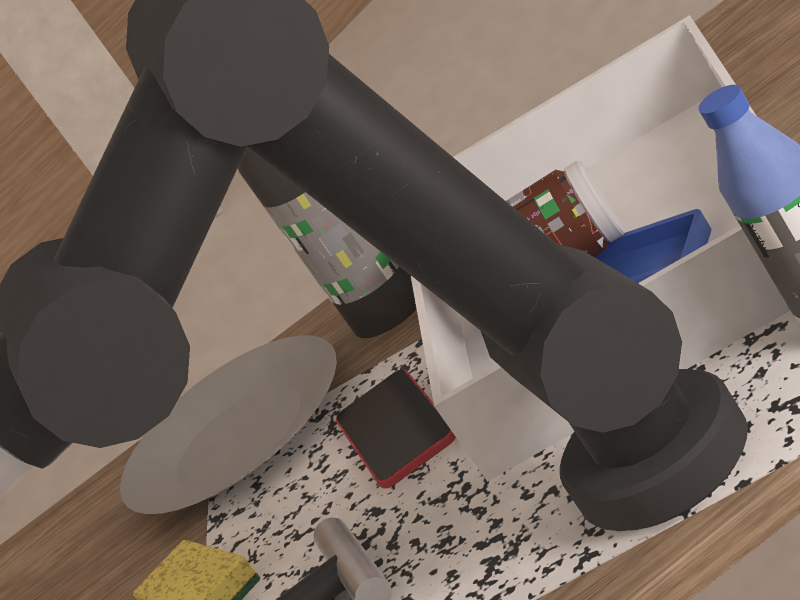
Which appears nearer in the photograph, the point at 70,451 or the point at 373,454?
the point at 373,454

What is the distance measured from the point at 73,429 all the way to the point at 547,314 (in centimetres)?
30.9

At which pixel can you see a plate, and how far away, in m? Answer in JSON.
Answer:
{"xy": [228, 424], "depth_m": 1.761}

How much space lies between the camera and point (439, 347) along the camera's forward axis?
59.84 inches

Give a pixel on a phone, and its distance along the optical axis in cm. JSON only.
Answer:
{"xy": [394, 428], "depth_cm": 157.4}

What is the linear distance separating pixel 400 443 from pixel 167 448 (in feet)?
1.01

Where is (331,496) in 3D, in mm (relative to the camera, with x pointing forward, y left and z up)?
(1561, 54, -154)

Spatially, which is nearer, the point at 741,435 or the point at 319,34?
the point at 319,34

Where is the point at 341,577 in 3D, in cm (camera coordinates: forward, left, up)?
(141.4, 4.1, -19.7)

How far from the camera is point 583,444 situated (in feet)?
4.30

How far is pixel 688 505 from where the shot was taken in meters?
1.28

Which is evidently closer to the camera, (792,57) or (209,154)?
(209,154)

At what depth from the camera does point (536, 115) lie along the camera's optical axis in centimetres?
175.0

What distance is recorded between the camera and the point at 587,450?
4.310ft

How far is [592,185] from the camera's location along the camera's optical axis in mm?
1552

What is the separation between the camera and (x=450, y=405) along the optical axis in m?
1.42

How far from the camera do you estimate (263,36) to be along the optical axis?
1116 millimetres

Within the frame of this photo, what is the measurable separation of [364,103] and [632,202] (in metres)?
0.54

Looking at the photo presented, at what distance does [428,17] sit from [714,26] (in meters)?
3.20
